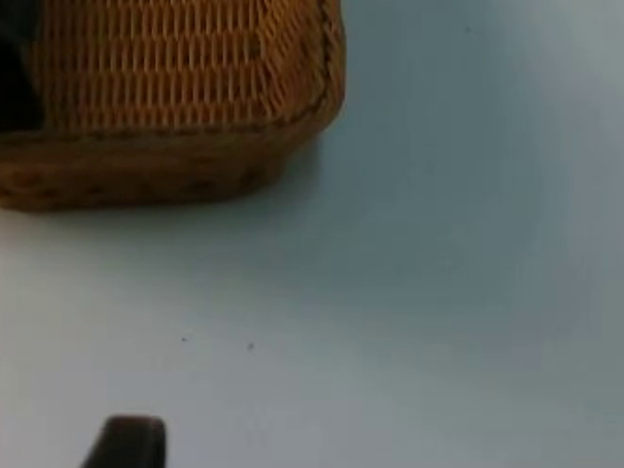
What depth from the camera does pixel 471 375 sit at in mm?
457

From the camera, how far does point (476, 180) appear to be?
52.1 cm

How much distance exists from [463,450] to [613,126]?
186 mm

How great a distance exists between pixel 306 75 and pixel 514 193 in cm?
10.8

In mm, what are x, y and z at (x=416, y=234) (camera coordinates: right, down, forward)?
(45, 0, 501)

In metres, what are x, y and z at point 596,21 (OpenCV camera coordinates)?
(0.142, -0.107, 0.587)

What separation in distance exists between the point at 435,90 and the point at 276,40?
0.266 feet

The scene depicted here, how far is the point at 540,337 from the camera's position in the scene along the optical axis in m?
0.468

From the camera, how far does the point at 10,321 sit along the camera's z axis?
472 mm

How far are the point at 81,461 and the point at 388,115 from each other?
222mm

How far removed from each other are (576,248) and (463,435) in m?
0.105

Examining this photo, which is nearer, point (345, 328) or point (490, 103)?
point (345, 328)

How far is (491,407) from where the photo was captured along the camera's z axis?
0.448 meters

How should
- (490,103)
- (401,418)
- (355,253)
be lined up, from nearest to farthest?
(401,418)
(355,253)
(490,103)

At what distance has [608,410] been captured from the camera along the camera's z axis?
448mm

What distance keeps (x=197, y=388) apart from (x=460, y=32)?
0.790ft

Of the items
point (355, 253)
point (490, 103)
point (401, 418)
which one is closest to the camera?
point (401, 418)

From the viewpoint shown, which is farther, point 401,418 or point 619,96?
point 619,96

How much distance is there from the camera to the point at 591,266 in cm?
49.0

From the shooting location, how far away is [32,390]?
1.481 ft

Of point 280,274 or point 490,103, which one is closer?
point 280,274

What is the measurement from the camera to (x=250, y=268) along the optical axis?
0.489m

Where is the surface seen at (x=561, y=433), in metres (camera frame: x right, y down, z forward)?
(0.092, 0.074, 0.441)
